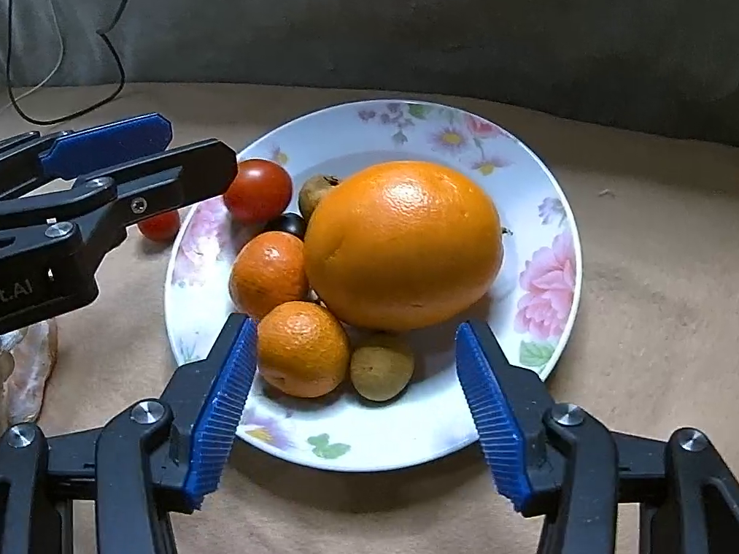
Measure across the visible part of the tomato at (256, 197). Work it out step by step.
Actual size ≈ 3.0 cm
Edge pixels: (244, 222), (274, 162)
Size in pixels = sqrt((274 - 244)^2 + (222 - 162)^2) = 67 px
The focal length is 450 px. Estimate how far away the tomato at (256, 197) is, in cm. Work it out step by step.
Depth = focal length * actual size / size in pixels = 450 * 3.0 / 67 = 20.1 cm
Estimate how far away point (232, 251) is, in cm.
21.1
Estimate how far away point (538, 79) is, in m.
0.24
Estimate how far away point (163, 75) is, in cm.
34.1
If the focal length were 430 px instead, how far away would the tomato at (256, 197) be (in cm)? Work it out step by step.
Depth = focal length * actual size / size in pixels = 430 * 3.0 / 67 = 19.3 cm
